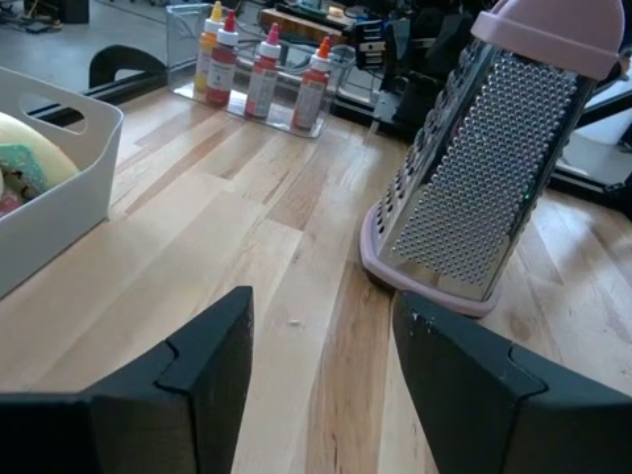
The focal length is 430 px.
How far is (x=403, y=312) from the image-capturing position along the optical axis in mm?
101

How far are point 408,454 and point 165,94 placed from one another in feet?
1.97

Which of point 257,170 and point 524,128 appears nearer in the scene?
point 524,128

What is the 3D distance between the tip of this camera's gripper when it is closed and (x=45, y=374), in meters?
0.19

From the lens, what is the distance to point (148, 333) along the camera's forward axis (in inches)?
10.28

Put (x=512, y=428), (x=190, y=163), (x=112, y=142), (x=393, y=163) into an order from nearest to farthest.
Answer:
1. (x=512, y=428)
2. (x=112, y=142)
3. (x=190, y=163)
4. (x=393, y=163)

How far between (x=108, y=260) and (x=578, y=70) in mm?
347

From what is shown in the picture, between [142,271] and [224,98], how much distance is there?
45.2cm

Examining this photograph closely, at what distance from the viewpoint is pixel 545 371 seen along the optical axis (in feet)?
0.22

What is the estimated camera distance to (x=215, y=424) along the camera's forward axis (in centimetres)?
7.0

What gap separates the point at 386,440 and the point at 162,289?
0.18 metres

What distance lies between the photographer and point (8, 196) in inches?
10.58

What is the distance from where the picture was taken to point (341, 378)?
0.27 metres

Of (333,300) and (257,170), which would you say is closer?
(333,300)

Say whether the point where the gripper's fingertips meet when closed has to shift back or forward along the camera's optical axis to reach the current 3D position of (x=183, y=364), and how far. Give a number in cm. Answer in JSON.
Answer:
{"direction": "back", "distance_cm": 4.4}

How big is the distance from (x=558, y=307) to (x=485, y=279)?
0.16 meters

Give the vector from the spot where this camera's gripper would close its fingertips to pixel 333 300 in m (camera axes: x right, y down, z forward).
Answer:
(0.011, 0.030, 0.226)

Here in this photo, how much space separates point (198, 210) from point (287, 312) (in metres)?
0.14

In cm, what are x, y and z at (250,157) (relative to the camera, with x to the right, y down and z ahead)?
(-8.1, -9.7, 51.9)

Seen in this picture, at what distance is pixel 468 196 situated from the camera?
0.34 meters

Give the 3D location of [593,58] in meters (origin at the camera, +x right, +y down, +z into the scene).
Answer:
(0.178, -0.115, 0.285)

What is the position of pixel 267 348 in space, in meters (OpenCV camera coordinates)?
(-0.032, 0.073, 0.278)

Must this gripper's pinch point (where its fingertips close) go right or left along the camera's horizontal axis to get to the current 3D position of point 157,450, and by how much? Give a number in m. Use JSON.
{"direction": "left", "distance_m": 0.021}

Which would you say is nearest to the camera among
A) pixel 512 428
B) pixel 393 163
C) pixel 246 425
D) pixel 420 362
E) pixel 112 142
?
pixel 512 428

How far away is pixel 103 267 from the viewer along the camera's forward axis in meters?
0.30

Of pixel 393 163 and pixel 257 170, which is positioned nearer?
pixel 257 170

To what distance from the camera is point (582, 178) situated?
852 millimetres
